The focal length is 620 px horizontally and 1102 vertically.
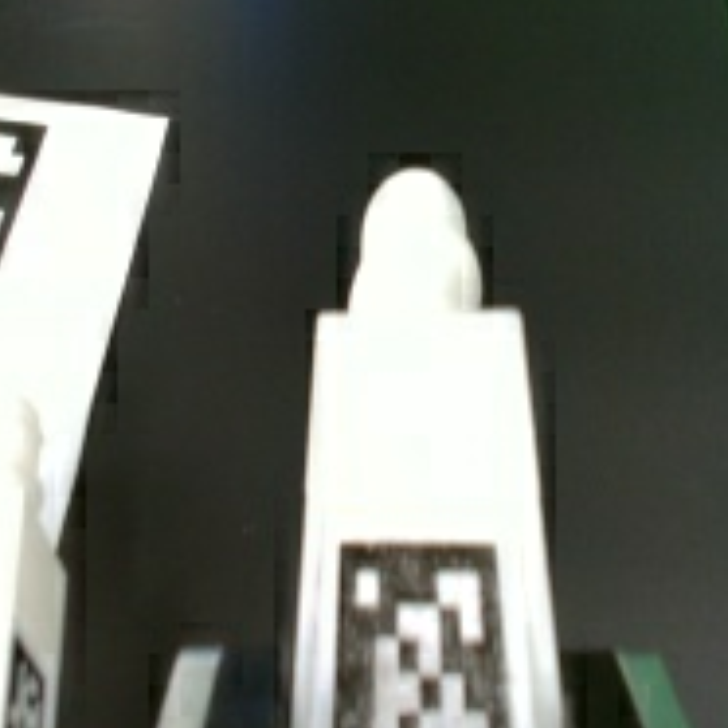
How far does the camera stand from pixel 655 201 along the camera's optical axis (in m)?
0.246

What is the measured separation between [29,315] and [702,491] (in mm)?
235

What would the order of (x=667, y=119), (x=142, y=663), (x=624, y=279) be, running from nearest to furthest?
(x=142, y=663), (x=624, y=279), (x=667, y=119)

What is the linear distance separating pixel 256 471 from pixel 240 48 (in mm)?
128

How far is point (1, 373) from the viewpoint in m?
0.217

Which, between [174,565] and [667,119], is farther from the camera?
[667,119]

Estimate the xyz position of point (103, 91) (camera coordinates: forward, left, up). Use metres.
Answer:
(0.271, 0.113, 0.066)

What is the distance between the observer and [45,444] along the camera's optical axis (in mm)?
207

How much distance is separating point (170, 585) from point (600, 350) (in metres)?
0.153

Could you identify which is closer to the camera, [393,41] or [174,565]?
[174,565]

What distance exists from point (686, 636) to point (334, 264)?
0.450 ft

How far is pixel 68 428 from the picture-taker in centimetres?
20.9

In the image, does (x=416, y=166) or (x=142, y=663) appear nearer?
(x=142, y=663)

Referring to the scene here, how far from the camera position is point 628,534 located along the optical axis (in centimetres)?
19.5

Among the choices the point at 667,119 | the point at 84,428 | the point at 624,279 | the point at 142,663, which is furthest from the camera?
the point at 667,119

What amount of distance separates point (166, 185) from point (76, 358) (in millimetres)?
54

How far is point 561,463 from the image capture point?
205 millimetres

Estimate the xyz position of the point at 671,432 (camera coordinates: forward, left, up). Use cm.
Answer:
(20.8, -10.4, -1.3)

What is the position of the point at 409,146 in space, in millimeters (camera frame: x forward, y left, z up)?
(259, -19, 51)

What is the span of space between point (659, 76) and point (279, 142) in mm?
168

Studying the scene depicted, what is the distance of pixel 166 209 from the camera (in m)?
0.246

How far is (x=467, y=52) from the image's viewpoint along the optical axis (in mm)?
280

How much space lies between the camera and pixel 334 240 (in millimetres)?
240
